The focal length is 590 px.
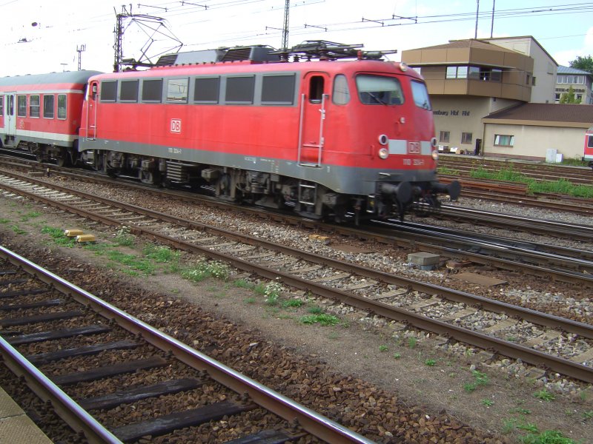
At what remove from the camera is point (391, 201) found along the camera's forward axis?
11484 millimetres

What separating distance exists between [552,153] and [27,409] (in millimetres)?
45616

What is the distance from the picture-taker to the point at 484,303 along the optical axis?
24.3ft

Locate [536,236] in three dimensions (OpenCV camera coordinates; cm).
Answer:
(524, 32, 1286)

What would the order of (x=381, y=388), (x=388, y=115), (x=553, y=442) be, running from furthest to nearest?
(x=388, y=115), (x=381, y=388), (x=553, y=442)

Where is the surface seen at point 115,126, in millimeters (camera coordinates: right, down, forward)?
(-5481, -2881, 17797)

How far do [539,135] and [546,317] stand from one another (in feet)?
143

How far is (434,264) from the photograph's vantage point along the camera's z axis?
9.65 m

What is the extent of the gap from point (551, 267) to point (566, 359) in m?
4.04

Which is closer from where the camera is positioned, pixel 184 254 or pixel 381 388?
pixel 381 388

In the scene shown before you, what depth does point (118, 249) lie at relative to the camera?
10.2 metres

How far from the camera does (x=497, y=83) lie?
50.0 meters

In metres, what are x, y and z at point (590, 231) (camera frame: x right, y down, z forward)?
(6.59, 0.22, 13.20)

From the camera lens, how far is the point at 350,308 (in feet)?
24.2

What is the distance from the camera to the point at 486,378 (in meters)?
5.52

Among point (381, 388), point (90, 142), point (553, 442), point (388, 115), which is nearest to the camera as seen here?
point (553, 442)

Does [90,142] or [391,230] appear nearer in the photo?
[391,230]

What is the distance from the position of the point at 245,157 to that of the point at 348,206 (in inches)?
107

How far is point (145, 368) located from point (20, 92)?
875 inches

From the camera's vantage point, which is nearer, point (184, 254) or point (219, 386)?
point (219, 386)

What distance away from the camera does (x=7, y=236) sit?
35.6 feet

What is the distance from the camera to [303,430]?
14.0 feet

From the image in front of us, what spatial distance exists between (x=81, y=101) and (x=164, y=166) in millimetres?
6853
